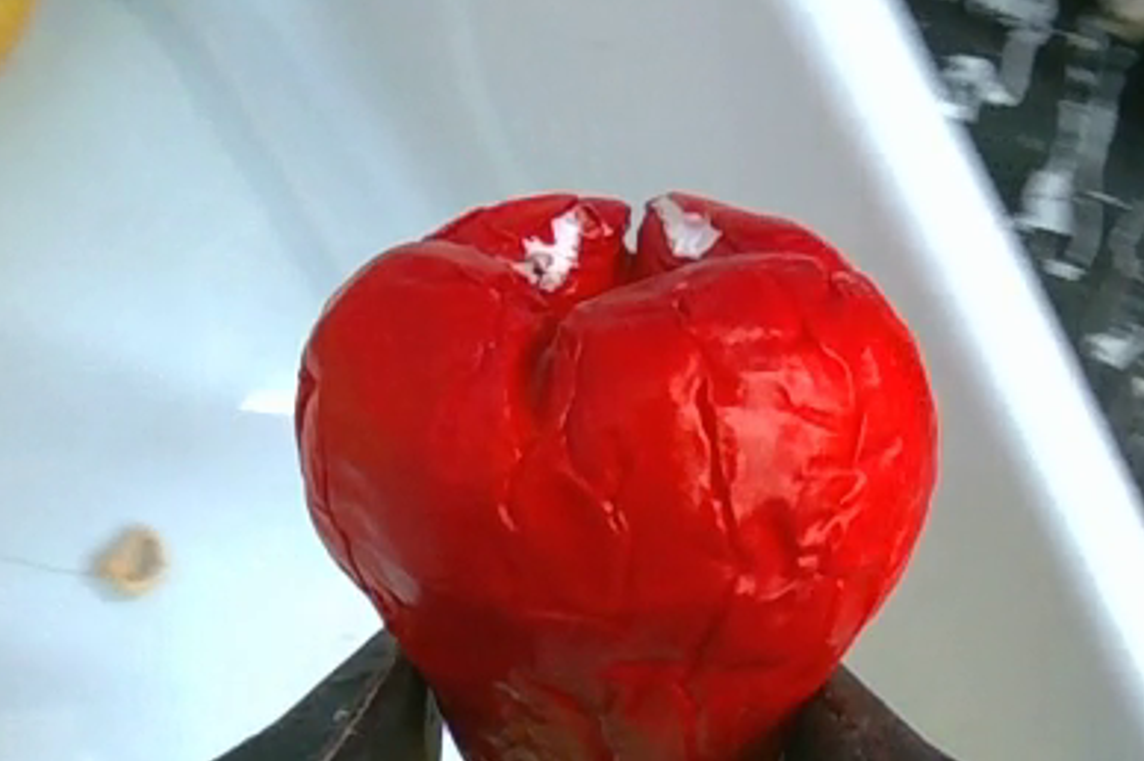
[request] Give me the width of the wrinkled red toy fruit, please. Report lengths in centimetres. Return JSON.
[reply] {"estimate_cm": 5.2}
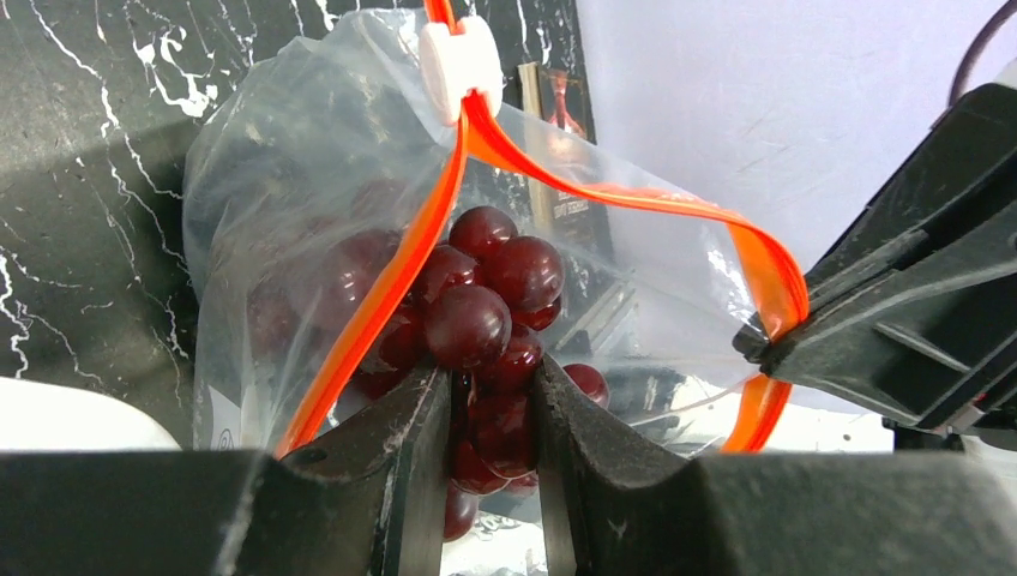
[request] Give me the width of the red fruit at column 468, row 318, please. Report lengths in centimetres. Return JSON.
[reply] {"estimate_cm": 2.0}
